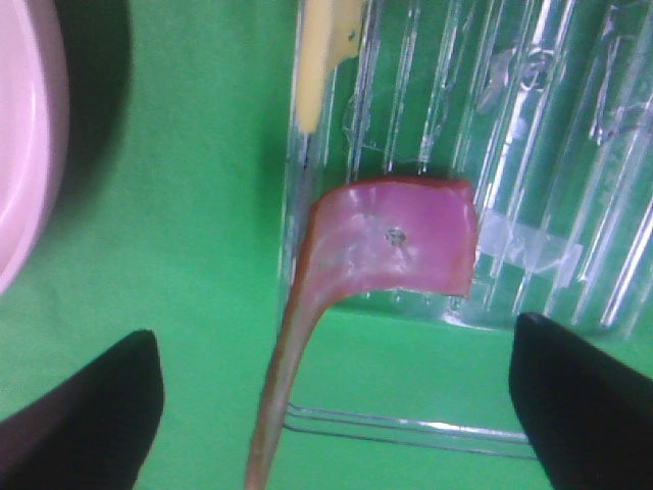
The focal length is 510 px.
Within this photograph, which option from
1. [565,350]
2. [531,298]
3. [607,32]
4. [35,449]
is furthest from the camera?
[531,298]

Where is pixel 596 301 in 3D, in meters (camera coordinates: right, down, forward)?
(0.099, 0.028, 0.189)

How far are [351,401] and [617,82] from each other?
15.4 cm

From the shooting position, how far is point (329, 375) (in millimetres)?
211

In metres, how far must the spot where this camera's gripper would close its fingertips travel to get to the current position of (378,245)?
0.058

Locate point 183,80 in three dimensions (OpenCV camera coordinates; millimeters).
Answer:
(-45, -46, 162)

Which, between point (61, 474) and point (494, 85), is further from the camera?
point (494, 85)

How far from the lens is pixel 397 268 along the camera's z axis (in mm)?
175

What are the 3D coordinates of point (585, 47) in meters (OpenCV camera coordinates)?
(0.076, -0.053, 0.152)

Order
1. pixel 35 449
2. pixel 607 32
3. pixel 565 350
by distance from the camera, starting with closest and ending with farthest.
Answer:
1. pixel 35 449
2. pixel 565 350
3. pixel 607 32

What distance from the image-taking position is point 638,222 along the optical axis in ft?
0.572

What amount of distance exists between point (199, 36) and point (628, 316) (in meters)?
0.180

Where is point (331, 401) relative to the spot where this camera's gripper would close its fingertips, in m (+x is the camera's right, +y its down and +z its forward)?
(0.002, 0.043, 0.097)

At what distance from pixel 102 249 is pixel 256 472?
0.110 meters

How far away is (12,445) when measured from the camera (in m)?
0.073

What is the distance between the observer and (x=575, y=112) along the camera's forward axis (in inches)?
6.29

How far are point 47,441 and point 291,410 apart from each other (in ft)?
0.509

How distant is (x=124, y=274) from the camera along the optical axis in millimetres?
194

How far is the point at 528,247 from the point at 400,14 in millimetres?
90

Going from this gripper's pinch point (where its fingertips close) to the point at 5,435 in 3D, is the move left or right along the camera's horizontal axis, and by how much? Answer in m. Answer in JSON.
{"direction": "left", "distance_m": 0.048}

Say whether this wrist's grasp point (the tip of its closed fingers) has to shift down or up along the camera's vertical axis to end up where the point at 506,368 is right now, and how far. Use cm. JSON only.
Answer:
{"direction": "down", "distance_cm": 2.5}

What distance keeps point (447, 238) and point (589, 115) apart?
0.188 ft

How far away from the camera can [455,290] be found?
0.178 m

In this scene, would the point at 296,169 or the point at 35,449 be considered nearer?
the point at 35,449

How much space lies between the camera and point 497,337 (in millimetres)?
199

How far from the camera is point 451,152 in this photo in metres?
0.167

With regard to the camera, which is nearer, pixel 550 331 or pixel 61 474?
pixel 61 474
